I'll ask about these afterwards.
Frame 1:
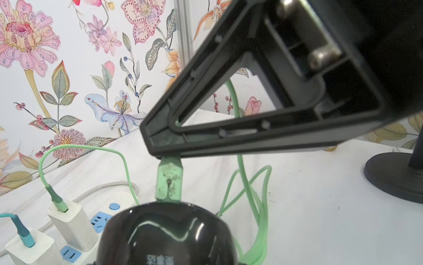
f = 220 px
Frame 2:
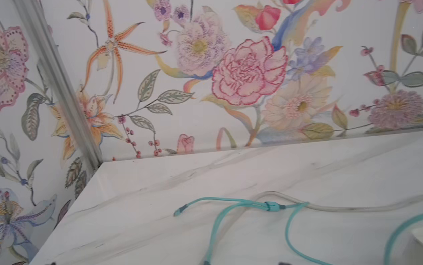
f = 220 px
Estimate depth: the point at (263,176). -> About 18.1 inches.
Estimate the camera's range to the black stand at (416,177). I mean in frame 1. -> About 15.7 inches.
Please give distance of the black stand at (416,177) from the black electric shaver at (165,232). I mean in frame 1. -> About 18.0 inches.
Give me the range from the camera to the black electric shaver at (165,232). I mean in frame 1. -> About 2.7 inches.
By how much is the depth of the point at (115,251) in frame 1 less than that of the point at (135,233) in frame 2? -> 11.6 inches.
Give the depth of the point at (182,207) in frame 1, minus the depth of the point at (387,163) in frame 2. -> -14.7 inches.
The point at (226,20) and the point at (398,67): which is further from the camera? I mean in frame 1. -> The point at (226,20).
